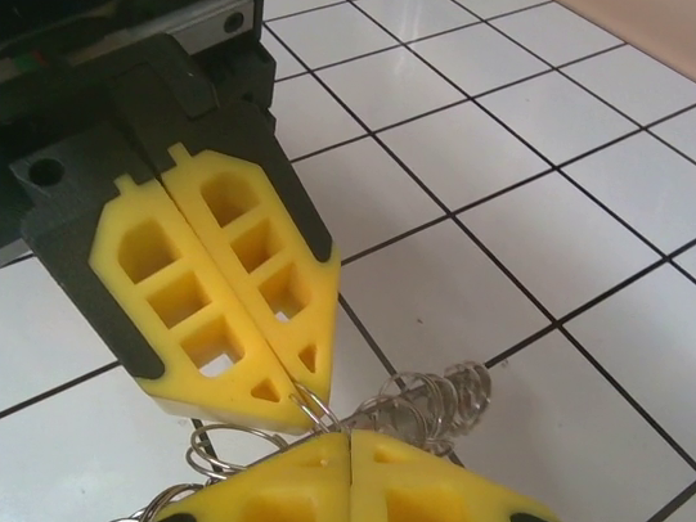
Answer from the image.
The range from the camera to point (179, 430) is 24.6 centimetres.
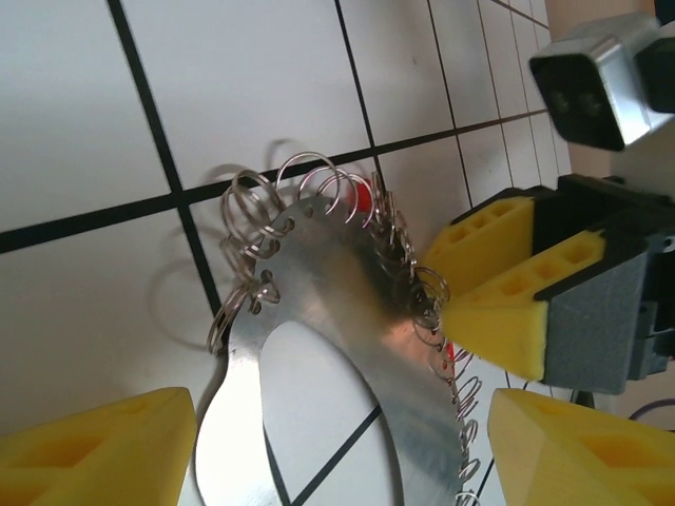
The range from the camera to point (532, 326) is 13.8 centimetres.
